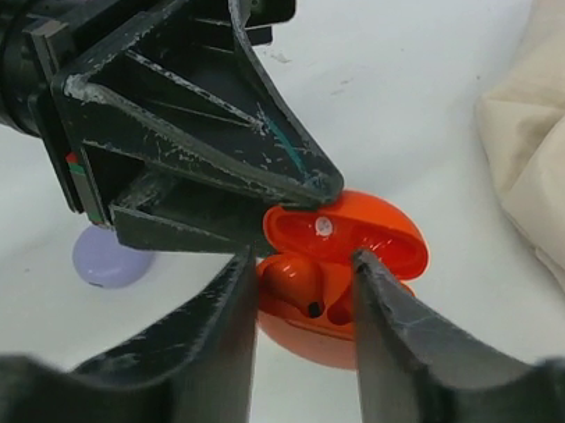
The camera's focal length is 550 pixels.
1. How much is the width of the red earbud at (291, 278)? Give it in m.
about 0.017 m
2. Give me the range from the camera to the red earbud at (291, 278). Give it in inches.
about 5.8 in
